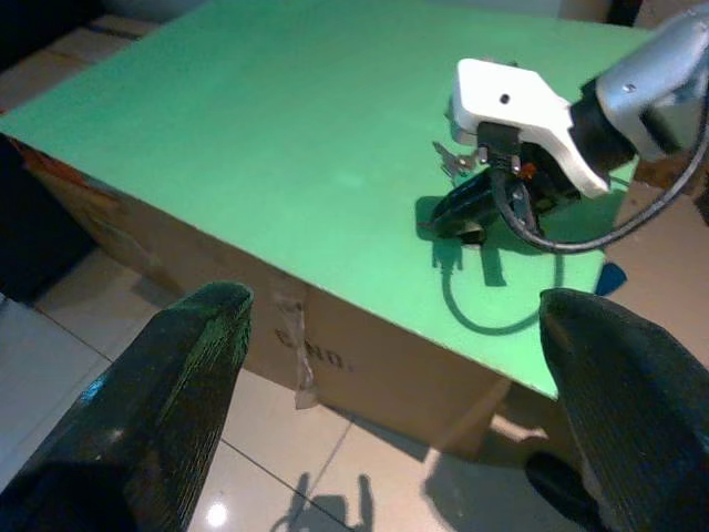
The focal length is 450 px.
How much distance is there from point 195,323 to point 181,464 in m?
0.02

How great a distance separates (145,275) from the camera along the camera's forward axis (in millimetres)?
1015

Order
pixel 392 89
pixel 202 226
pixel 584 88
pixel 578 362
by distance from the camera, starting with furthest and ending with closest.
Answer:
pixel 392 89 → pixel 202 226 → pixel 584 88 → pixel 578 362

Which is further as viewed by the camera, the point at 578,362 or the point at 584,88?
the point at 584,88

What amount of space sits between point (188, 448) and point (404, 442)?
0.77 m

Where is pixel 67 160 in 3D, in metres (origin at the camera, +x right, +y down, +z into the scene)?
(-0.284, -0.108, 0.425)

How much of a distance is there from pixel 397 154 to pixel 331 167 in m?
0.06

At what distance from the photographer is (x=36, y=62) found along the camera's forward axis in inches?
32.17

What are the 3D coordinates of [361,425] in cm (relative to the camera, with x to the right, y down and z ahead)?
(-0.2, 27.3, 80.3)

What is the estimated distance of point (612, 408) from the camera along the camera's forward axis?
0.07 meters

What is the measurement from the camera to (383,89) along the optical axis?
463 millimetres

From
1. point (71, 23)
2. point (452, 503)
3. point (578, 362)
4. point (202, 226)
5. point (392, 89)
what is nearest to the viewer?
point (578, 362)

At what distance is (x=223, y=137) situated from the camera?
431 millimetres

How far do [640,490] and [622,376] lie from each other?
0.63 inches

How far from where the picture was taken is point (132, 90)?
0.49 meters

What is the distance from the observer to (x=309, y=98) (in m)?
0.46

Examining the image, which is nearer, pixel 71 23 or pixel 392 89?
pixel 392 89

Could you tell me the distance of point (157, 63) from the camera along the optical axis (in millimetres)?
529

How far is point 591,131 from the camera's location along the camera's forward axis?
22.3 centimetres

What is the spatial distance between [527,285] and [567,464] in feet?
1.86

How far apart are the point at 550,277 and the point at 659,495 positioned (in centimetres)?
26.5

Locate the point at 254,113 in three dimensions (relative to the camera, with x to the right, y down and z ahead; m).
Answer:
(-0.110, -0.161, 0.452)

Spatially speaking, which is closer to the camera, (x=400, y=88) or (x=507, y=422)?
(x=400, y=88)
